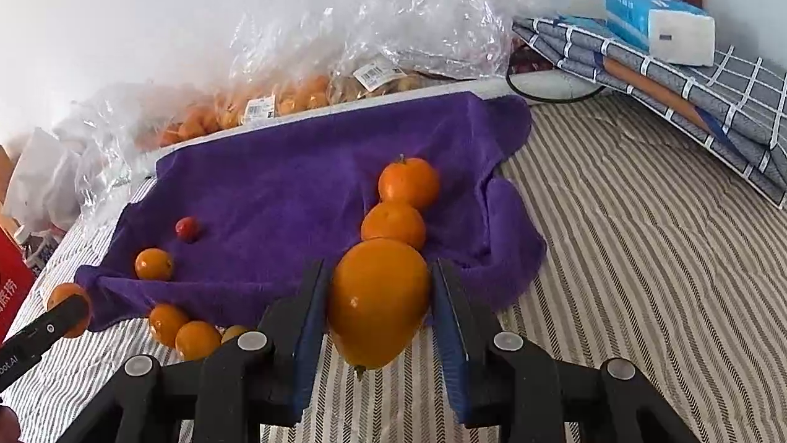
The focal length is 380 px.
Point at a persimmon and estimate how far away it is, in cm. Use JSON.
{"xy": [411, 182], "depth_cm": 25.7}
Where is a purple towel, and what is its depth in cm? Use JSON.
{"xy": [278, 199], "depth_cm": 33.2}
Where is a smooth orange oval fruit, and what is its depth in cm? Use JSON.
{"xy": [380, 282], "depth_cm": 10.4}
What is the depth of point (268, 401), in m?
0.061
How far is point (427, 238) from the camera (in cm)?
24.6
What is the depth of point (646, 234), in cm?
20.4
